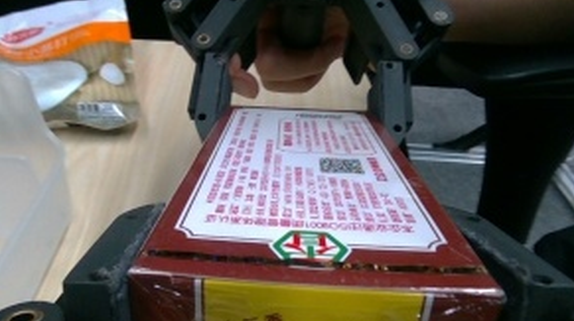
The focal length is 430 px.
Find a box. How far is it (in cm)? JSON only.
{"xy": [312, 282], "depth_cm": 6.7}
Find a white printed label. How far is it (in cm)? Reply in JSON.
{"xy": [300, 172], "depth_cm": 10.5}
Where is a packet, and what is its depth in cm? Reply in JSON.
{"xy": [62, 40], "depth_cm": 40.6}
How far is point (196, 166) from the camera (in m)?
0.109
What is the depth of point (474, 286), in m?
0.068
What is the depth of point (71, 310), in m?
0.069
